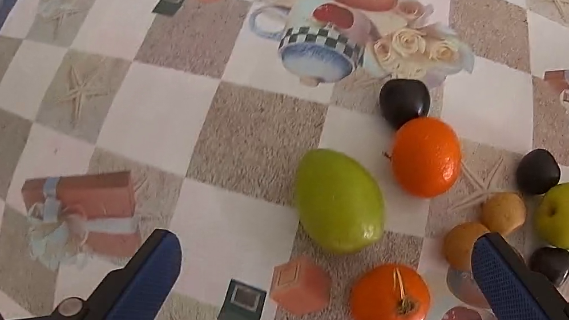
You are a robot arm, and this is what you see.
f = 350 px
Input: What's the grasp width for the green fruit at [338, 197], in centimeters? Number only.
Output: 3.9
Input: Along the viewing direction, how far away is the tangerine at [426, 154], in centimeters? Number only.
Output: 15.6
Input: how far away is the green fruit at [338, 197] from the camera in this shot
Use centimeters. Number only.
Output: 14.8
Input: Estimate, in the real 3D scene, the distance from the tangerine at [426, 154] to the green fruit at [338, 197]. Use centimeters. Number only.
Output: 4.5
